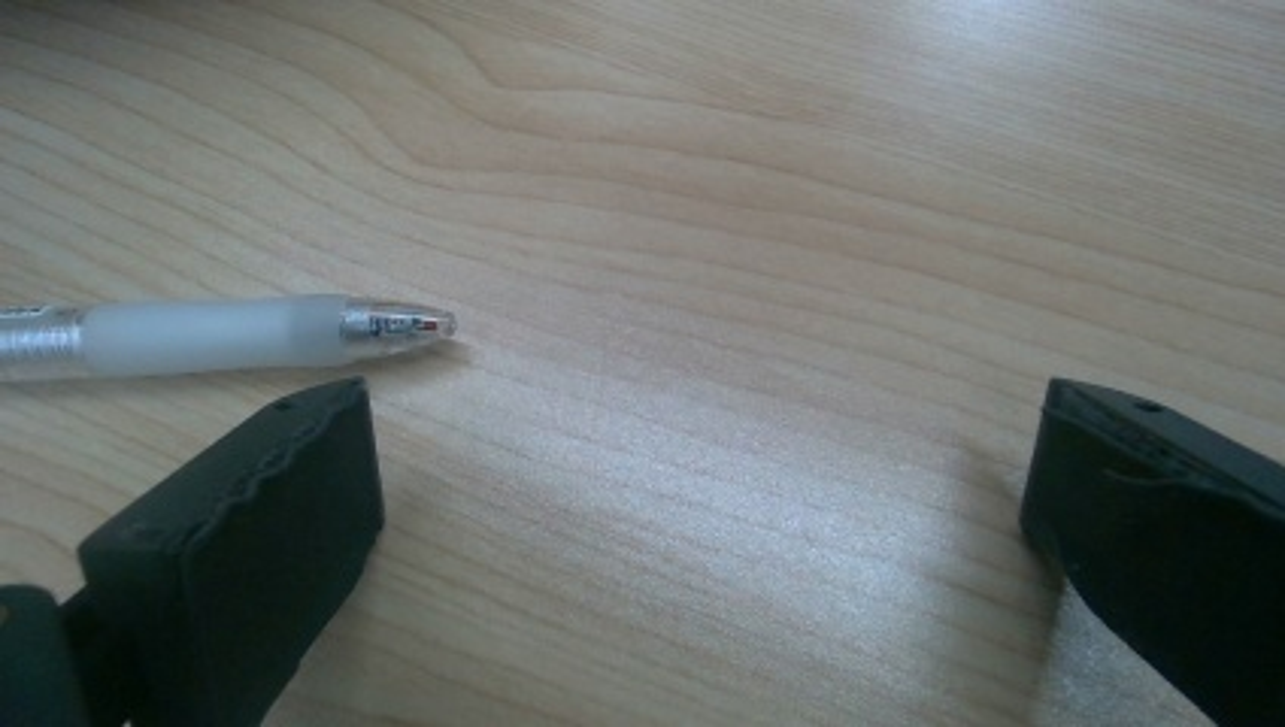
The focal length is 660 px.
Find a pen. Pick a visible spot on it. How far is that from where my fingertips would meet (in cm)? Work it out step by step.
Where the fingertips would meet: at (693, 401), depth ≈ 11.2 cm
Pen: at (168, 337), depth ≈ 9.9 cm
Ahead = object depth - fingertip depth = 9.9 - 11.2 = -1.3 cm
Right of the fingertips ≈ -8.1 cm
Down from the fingertips ≈ -1.0 cm
Straight-line distance = √(ahead² + right² + down²) = √((-1.3)² + (-8.1)² + (-1.0)²) = 8.3 cm
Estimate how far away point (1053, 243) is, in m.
0.118
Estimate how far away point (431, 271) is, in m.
0.116
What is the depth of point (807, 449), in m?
0.101
